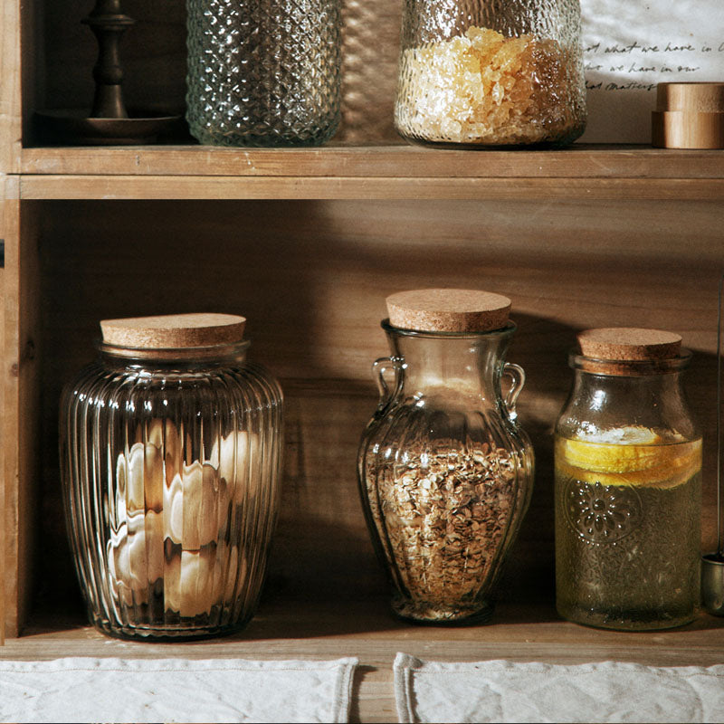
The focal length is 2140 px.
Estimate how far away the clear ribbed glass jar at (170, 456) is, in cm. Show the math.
Opposite edges: (170, 315), (170, 638)
Actual size: about 19.0 cm
Apparent size = 638 - 315 = 323 px
Distance = focal length * actual size / apparent size = 2140 * 19.0 / 323 = 125.9 cm
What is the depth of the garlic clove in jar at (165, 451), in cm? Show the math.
Opposite edges: (168, 419), (168, 484)
Actual size: about 3.8 cm
Apparent size = 484 - 419 = 65 px
Distance = focal length * actual size / apparent size = 2140 * 3.8 / 65 = 125.1 cm
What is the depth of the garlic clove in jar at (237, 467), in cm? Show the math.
Opposite edges: (236, 431), (236, 503)
Actual size: about 4.3 cm
Apparent size = 503 - 431 = 72 px
Distance = focal length * actual size / apparent size = 2140 * 4.3 / 72 = 127.8 cm
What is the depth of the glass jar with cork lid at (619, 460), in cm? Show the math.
Opposite edges: (628, 327), (627, 631)
Actual size: about 18.3 cm
Apparent size = sqrt((628 - 627)^2 + (631 - 327)^2) = 304 px
Distance = focal length * actual size / apparent size = 2140 * 18.3 / 304 = 128.8 cm
